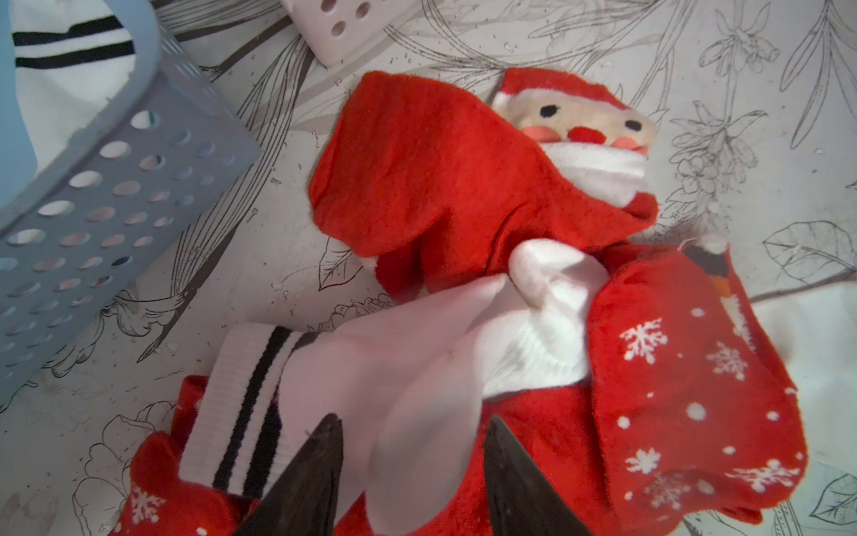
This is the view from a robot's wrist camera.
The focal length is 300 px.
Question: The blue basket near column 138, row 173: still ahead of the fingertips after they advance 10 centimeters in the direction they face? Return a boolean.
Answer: false

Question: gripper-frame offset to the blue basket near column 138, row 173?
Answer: left by 11.1 centimeters / up by 6.3 centimeters / forward by 6.1 centimeters

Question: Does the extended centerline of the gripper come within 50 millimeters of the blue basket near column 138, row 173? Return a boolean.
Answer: false

